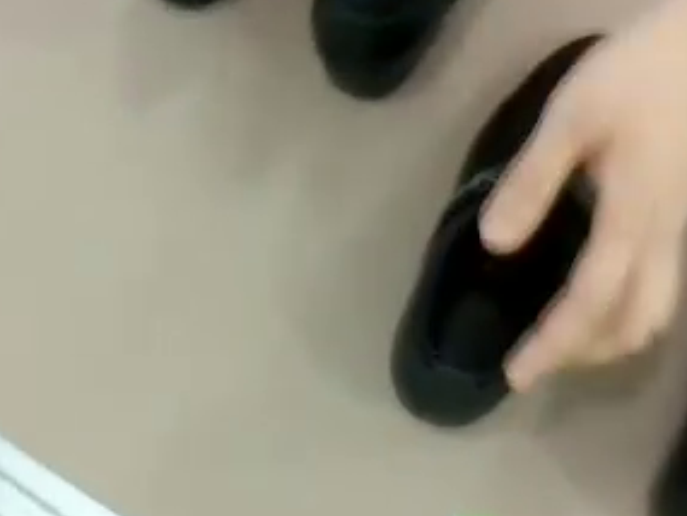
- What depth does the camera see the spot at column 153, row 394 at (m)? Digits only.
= 0.514
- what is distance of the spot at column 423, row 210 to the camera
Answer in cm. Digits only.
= 54.4
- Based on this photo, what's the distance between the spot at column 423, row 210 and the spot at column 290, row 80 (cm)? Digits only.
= 12.4
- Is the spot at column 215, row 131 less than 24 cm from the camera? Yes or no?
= No.
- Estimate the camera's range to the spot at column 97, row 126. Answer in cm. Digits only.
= 56.5
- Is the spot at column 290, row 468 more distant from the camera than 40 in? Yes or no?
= No.
